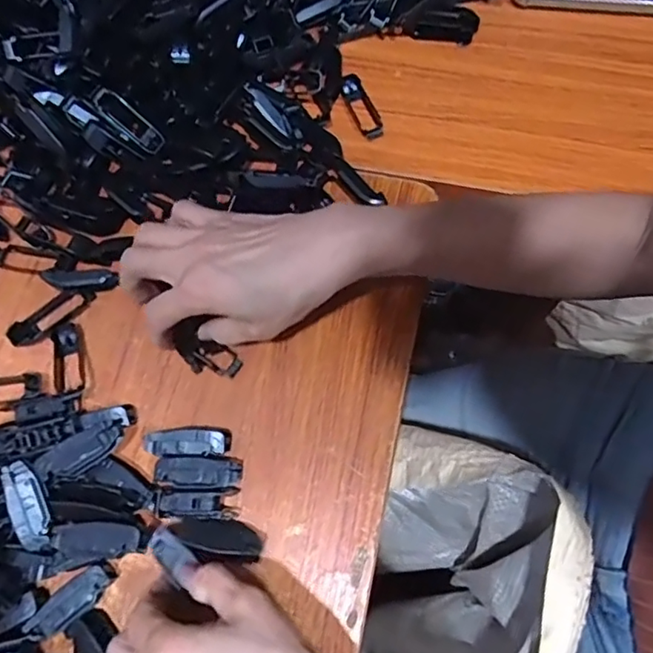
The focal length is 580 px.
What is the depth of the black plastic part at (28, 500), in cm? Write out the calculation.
Edge pixels: (13, 462), (39, 551)
Physical size ≈ 5.1 cm
Apparent size = √((39 − 13)² + (551 − 462)²) = 93 px
Depth = focal length × physical size / apparent size = 580 × 5.1 / 93 = 31.8 cm
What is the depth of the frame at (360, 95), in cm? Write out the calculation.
Edge pixels: (344, 76), (377, 137)
Physical size ≈ 5.3 cm
Apparent size = √((377 − 344)² + (137 − 76)²) = 69 px
Depth = focal length × physical size / apparent size = 580 × 5.3 / 69 = 44.6 cm
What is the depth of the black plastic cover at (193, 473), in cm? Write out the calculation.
Edge pixels: (154, 473), (242, 473)
Physical size ≈ 5.3 cm
Apparent size = 242 − 154 = 88 px
Depth = focal length × physical size / apparent size = 580 × 5.3 / 88 = 34.9 cm
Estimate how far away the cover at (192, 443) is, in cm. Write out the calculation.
Edge pixels: (143, 441), (231, 440)
Physical size ≈ 5.4 cm
Apparent size = √((231 − 143)² + (441 − 440)²) = 88 px
Depth = focal length × physical size / apparent size = 580 × 5.4 / 88 = 35.6 cm
